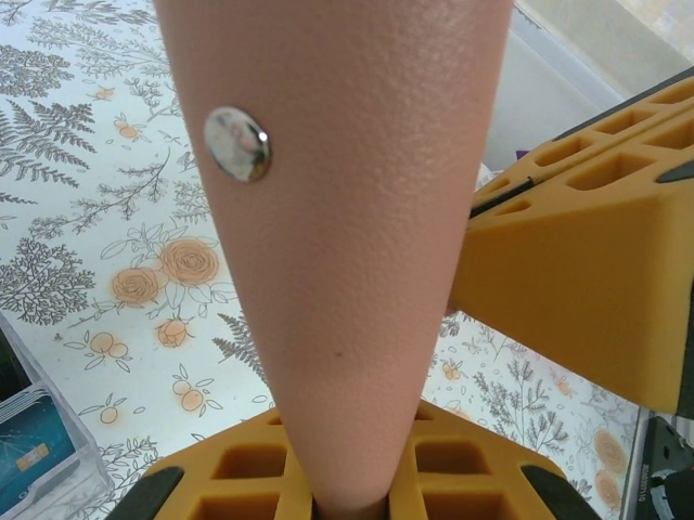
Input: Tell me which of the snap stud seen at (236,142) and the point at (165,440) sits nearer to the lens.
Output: the snap stud seen at (236,142)
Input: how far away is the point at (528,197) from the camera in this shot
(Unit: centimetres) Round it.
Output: about 8 cm
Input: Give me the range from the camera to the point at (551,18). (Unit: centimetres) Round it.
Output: about 60 cm
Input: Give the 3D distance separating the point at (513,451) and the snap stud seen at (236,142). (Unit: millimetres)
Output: about 61 mm
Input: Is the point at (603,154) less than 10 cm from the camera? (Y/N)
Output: Y
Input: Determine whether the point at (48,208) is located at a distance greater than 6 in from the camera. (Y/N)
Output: Y
